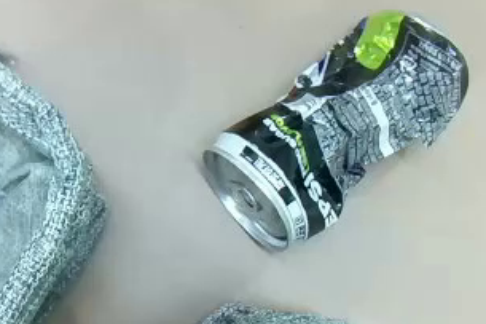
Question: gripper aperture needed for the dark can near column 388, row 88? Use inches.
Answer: 2.0 inches

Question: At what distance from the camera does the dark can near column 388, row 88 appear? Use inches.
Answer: 9.7 inches

